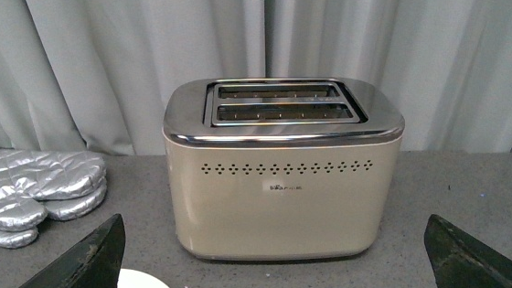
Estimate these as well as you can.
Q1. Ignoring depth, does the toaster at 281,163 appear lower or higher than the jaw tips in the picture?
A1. Higher

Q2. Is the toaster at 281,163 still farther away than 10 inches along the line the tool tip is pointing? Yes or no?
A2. No

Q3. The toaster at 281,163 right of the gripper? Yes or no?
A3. Yes

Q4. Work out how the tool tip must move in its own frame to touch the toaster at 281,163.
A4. Right 1.3 inches, down 4.8 inches, forward 8.6 inches

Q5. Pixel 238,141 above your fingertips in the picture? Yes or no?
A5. Yes

